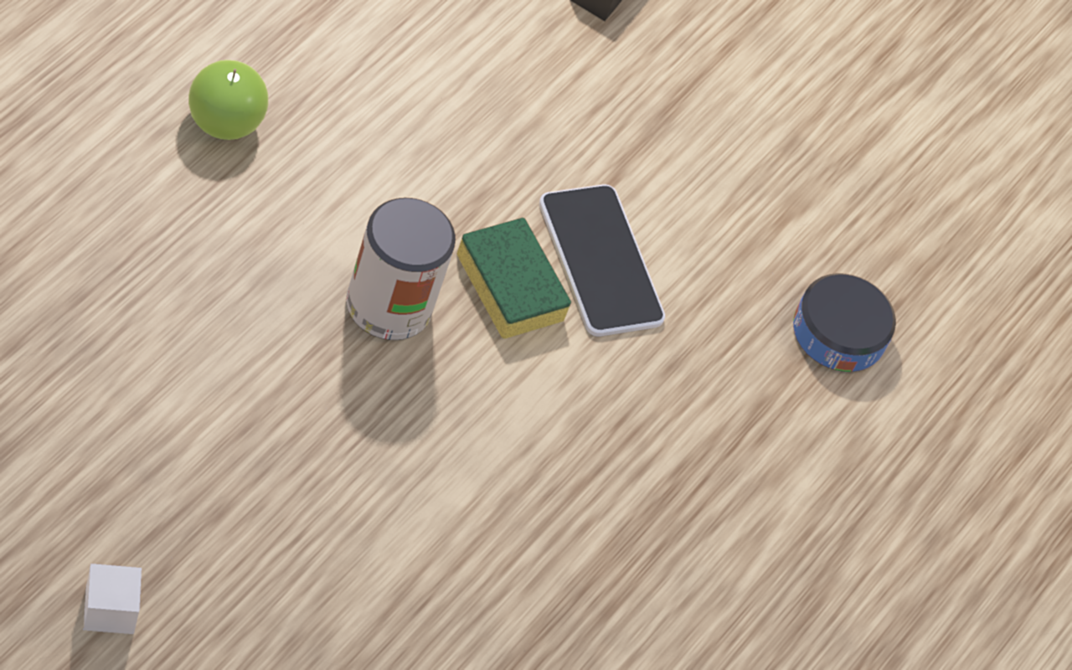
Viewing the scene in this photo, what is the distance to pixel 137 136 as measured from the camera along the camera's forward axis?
268.0 cm

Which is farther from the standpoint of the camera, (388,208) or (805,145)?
(805,145)

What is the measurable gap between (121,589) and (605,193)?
60.6 centimetres

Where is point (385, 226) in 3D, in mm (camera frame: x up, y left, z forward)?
(88, 123, 2547)

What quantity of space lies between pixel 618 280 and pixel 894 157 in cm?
32.0

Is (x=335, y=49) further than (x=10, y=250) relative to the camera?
Yes

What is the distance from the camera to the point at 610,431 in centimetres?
261.7

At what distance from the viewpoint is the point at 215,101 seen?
2651 mm

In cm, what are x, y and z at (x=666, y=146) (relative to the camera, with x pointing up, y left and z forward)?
(16.9, -11.7, 280.0)

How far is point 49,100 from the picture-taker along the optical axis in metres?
2.681

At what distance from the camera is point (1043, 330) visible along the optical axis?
2777 mm

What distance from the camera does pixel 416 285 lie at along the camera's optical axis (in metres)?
2.551

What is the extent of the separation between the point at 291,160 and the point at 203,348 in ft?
0.705

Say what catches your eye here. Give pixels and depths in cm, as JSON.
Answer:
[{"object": "block", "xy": [112, 599], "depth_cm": 238.9}, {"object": "sponge", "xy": [513, 277], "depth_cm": 264.7}]

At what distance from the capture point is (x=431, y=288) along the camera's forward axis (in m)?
2.568

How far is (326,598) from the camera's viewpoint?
247.1 centimetres

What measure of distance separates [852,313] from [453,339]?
349mm
